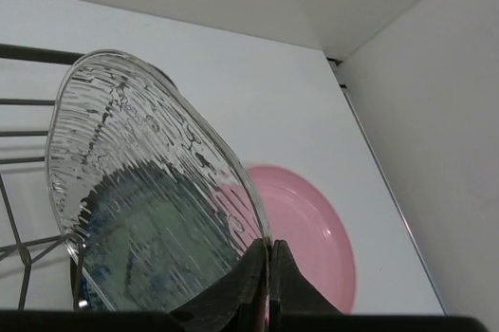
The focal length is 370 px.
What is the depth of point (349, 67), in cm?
71.9
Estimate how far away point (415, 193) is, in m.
0.666
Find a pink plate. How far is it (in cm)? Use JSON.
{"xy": [302, 217], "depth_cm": 44.7}
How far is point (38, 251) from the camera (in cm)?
26.3
